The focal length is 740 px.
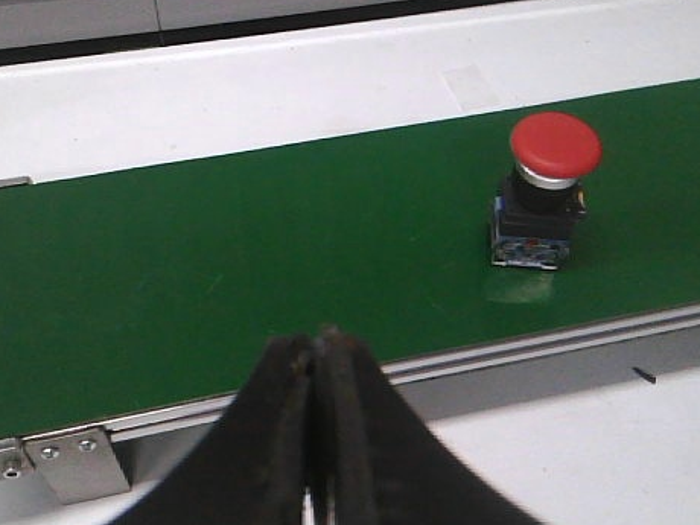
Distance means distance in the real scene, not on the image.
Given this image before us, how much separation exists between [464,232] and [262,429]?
31.1 centimetres

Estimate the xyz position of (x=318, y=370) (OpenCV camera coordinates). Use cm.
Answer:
(-0.4, 1.5, 10.6)

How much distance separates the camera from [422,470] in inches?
3.03

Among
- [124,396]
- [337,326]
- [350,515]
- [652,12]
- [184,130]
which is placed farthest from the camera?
[652,12]

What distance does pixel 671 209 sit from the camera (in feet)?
1.315

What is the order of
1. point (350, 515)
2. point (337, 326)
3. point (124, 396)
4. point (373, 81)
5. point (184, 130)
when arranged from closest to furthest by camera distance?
point (350, 515) → point (124, 396) → point (337, 326) → point (184, 130) → point (373, 81)

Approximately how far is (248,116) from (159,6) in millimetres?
117

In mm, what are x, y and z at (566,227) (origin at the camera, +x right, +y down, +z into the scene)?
(98, -16, 345)

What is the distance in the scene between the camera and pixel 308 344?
11.2 centimetres

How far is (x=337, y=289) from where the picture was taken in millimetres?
365

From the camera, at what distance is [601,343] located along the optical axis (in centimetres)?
37.3

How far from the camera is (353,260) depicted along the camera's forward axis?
1.230ft

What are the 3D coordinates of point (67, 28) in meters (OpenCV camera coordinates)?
(-0.216, -0.179, 0.554)

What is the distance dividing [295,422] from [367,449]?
1.2 cm

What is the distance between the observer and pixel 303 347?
10.9cm

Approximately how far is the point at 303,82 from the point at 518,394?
0.283 meters

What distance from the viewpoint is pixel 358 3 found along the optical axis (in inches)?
23.60

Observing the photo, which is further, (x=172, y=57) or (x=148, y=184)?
(x=172, y=57)

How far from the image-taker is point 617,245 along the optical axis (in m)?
0.385

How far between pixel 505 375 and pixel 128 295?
0.679 ft

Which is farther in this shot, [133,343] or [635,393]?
[635,393]

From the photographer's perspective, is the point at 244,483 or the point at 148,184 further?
the point at 148,184

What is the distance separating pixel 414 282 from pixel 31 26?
1.228 ft
